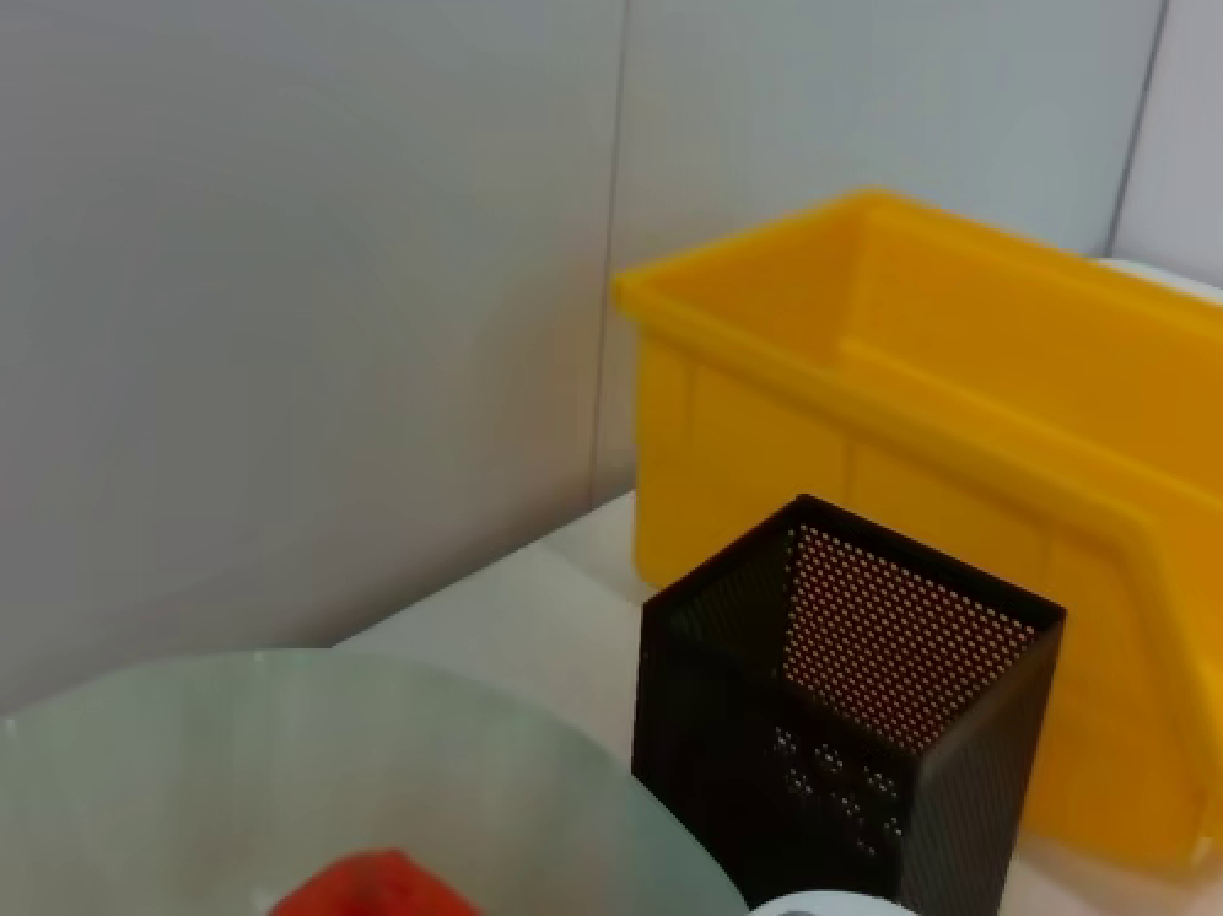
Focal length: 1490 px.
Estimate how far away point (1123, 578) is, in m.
0.38
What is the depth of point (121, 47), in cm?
39.1
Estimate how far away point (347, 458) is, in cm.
49.9
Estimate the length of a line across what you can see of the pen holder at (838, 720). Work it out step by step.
Actual size ≈ 9.7 cm
Opposite edges: (639, 669), (1032, 760)
Apparent size = √((1032 − 639)² + (760 − 669)²) = 403 px
